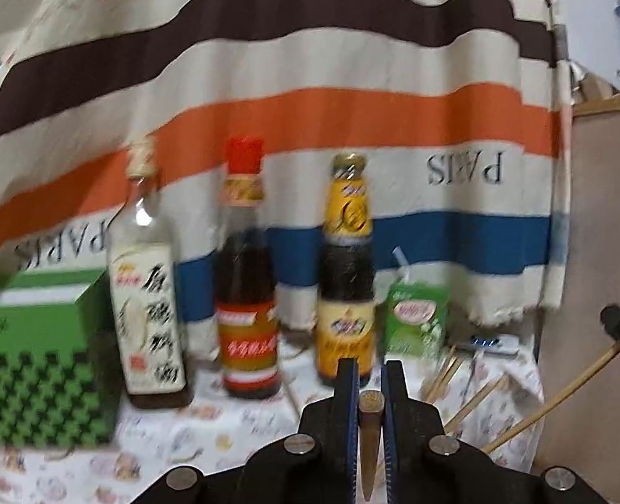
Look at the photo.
<question>Depth comparison between pixel (70, 60) and the striped sheet located at (256, 46): which is farther?</question>
<answer>The striped sheet located at (256, 46).</answer>
<question>Find the depth of pixel (230, 113).</question>
<answer>36.9 cm.</answer>
<question>Camera distance of pixel (323, 327)?</question>
<answer>38.8 cm.</answer>
<question>How far off is pixel (558, 251) from whoever took this picture?</question>
<answer>39.5 cm.</answer>
